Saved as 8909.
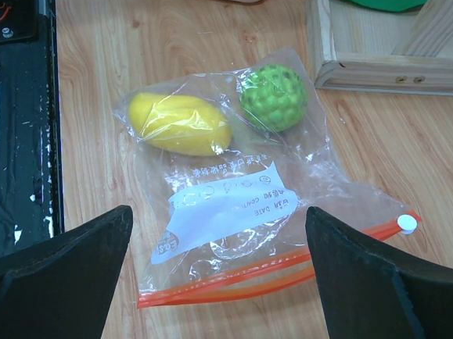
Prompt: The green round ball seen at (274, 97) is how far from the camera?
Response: ~31.8 centimeters

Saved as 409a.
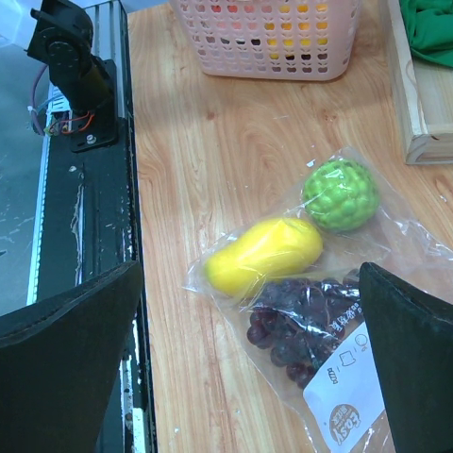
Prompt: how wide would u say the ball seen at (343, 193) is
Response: ~7.3 centimeters

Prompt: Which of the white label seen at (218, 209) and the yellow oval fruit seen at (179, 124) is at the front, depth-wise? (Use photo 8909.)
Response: the white label

